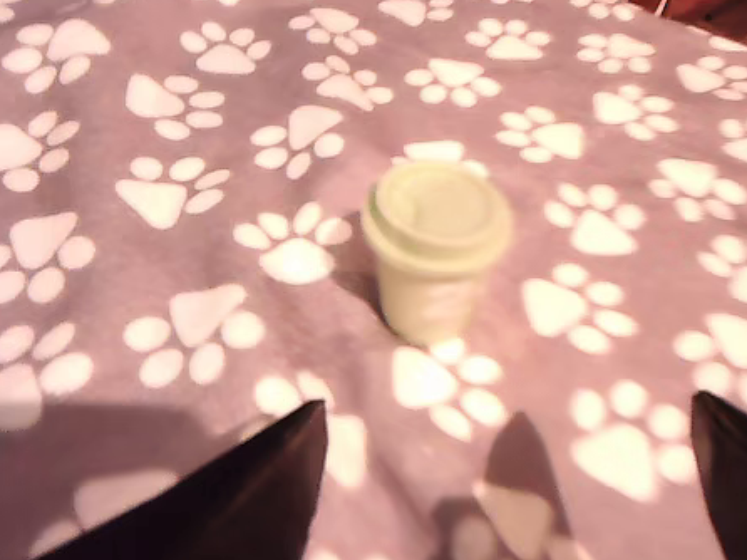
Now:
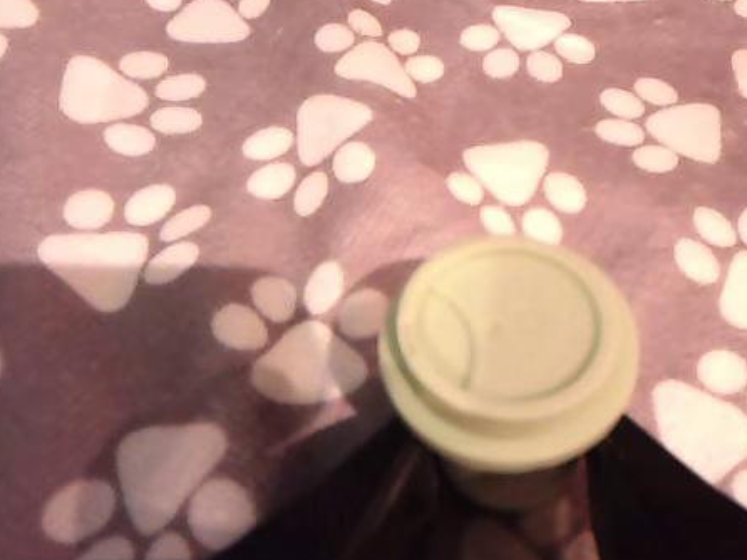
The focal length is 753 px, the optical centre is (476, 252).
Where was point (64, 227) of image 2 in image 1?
[131, 176]
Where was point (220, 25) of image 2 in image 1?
[234, 63]
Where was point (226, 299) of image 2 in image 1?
[243, 221]
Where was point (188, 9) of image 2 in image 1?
[211, 51]
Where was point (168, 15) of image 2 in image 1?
[197, 54]
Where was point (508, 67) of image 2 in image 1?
[438, 96]
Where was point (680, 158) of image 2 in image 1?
[553, 155]
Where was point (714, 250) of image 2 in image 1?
[570, 208]
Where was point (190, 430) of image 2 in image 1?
[219, 292]
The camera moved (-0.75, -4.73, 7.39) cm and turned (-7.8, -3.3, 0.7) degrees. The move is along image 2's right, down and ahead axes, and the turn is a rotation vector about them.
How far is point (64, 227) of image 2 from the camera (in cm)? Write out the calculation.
Same point in image 1: (131, 176)
Lens distortion: small
Corrected for the turn = (131, 176) rotated by (7.8, 3.3, -0.7) degrees = (174, 78)
Shift in y = 78 - 227 = -149 px
Pixels from centre = 78 - 252 = -174 px
Depth = (focal length * move down - pixels from centre * move ahead) / shift = (753 * (-4.73) - (-174) * 7.39) / (-149) = (-3561.69 - (-1285.86)) / (-149) = -2275.83 / (-149) = 15.3 cm
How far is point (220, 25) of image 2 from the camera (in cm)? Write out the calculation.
Same point in image 1: (234, 63)
Lens distortion: small
Corrected for the turn = (234, 63) rotated by (7.8, 3.3, -0.7) degrees = (269, -43)
Shift in y = -43 - 25 = -68 px
Pixels from centre = -43 - 252 = -295 px
Depth = (focal length * move down - pixels from centre * move ahead) / shift = (753 * (-4.73) - (-295) * 7.39) / (-68) = (-3561.69 - (-2180.05)) / (-68) = -1381.64 / (-68) = 20.3 cm
